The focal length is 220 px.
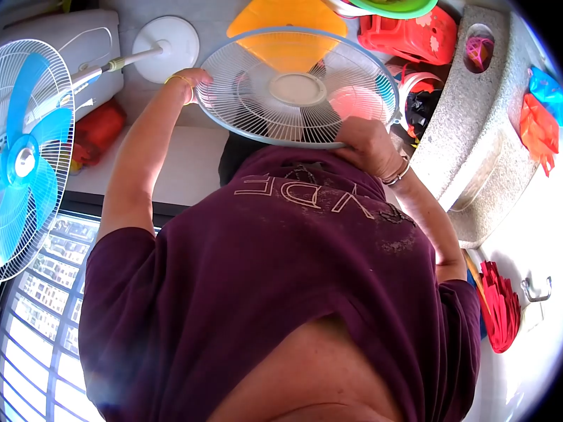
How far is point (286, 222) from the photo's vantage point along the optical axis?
0.550ft

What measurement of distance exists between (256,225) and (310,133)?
0.927 feet

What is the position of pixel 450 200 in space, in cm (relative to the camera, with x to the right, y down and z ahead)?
(48.8, -3.3, 48.3)

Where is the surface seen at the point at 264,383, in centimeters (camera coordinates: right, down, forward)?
(-0.7, 10.7, 10.3)

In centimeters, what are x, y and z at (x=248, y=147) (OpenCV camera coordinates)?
(-7.3, -14.9, 48.9)

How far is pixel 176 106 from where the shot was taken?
31.3 cm

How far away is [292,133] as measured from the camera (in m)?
0.381

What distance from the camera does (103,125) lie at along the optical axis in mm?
751

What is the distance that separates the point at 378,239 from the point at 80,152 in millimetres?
1034

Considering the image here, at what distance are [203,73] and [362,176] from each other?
35.6 cm

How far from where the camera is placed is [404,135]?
884 mm

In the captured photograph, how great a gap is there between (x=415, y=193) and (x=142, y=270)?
1.245 ft

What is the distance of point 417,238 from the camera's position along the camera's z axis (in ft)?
0.567

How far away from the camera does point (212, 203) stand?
18.7cm

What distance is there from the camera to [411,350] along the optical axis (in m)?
0.117

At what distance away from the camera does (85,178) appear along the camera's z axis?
0.688 m
